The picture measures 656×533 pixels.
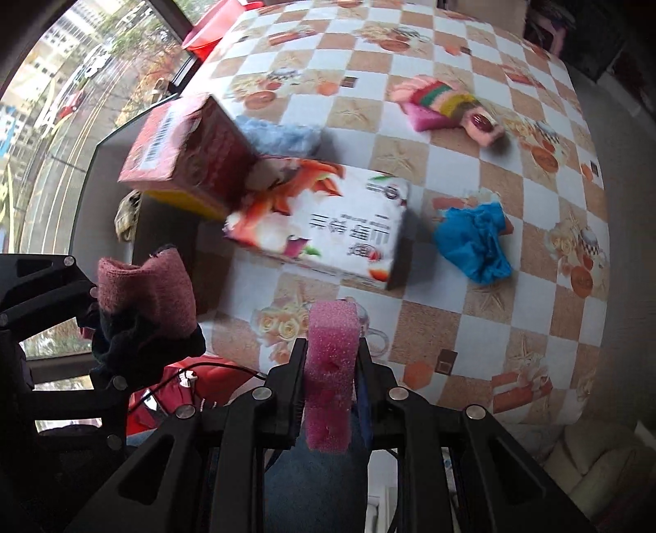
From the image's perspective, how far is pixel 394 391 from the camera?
0.080 metres

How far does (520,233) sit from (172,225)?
39.6 centimetres

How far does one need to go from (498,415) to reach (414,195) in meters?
0.266

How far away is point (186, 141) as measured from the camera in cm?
13.2

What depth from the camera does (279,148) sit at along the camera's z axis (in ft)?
0.775

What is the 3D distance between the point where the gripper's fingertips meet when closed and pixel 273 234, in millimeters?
115

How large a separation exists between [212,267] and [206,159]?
0.150 meters

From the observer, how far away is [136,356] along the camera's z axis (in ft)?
0.288

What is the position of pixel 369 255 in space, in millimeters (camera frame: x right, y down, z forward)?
(30, -19, 190)

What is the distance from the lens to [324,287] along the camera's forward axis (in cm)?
25.6

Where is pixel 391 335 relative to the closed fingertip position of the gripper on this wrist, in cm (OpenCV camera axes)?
(5.9, 1.8, 11.0)

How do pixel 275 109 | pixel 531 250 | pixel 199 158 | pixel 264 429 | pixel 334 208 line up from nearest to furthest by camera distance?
pixel 264 429 → pixel 199 158 → pixel 334 208 → pixel 531 250 → pixel 275 109

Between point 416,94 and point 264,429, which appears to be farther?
point 416,94

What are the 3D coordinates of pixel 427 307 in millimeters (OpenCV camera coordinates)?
(96, 27, 240)

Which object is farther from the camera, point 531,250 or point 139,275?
point 531,250

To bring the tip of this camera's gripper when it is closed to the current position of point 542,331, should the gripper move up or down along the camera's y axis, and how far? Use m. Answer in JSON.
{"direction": "down", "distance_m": 0.023}

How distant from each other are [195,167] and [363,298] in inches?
7.49

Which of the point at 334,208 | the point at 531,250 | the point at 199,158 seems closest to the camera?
the point at 199,158

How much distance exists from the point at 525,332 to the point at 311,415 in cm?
25.7

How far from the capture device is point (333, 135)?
0.888 feet

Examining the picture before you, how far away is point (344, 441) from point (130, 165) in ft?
0.784

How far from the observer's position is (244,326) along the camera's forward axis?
26.2 centimetres

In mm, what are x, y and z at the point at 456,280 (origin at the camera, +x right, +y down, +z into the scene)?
(129, 0, 239)

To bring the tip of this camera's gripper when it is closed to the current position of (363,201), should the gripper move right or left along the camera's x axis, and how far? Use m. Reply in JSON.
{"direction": "right", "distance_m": 0.025}

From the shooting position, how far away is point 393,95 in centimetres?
24.6

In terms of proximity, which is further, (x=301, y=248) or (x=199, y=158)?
(x=301, y=248)

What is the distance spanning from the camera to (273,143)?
0.775ft
